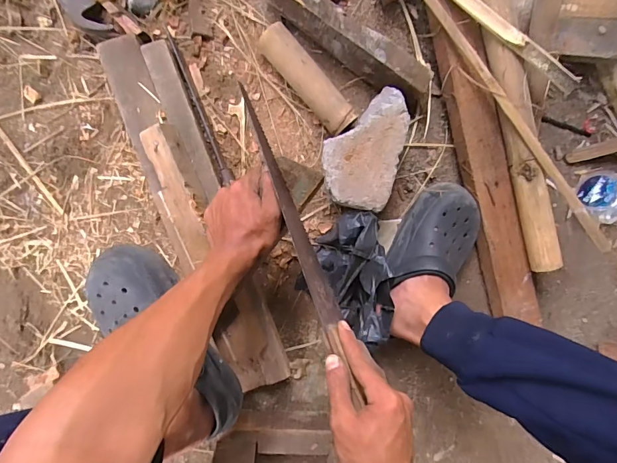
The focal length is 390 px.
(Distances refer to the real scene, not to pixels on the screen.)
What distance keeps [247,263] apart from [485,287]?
0.454 metres

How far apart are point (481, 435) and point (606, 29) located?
2.284 ft

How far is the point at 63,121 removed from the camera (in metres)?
0.617

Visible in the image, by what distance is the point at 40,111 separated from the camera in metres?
0.610

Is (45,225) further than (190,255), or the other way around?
(45,225)

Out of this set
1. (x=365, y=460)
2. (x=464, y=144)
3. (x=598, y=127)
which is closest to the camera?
(x=365, y=460)

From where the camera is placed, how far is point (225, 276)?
39.0 centimetres

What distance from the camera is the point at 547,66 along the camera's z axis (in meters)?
0.553

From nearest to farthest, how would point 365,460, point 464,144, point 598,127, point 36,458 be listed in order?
point 36,458, point 365,460, point 464,144, point 598,127

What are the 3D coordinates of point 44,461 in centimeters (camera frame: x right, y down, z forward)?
(-14.3, 12.4, 21.4)

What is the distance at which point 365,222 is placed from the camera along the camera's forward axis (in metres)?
0.586

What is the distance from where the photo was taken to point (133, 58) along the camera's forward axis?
56.9 cm

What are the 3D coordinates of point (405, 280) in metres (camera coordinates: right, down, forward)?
(0.144, 0.073, 0.583)

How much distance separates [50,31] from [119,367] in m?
0.593

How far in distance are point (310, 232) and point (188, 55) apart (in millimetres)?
340

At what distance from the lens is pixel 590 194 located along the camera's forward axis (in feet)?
2.142

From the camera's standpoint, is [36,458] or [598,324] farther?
[598,324]

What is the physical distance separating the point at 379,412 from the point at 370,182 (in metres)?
0.328

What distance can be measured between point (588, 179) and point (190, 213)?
648 millimetres

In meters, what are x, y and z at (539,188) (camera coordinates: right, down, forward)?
(0.346, -0.065, 0.592)

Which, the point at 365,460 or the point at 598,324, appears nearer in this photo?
the point at 365,460

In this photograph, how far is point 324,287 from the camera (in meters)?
0.432

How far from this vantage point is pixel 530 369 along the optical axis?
0.440 m
